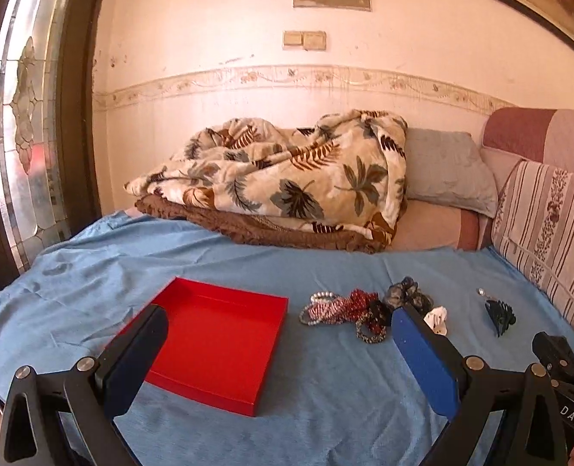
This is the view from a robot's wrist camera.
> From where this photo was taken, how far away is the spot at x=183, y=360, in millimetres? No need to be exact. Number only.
347
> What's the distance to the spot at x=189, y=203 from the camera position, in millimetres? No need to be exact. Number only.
758
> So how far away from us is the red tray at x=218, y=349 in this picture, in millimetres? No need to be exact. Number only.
382
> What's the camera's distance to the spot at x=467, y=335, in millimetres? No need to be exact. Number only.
395
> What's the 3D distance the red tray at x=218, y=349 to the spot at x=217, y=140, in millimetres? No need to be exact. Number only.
816
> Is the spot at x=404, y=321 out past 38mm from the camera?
yep
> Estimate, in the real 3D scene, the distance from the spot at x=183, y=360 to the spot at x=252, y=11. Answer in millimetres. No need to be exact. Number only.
1215
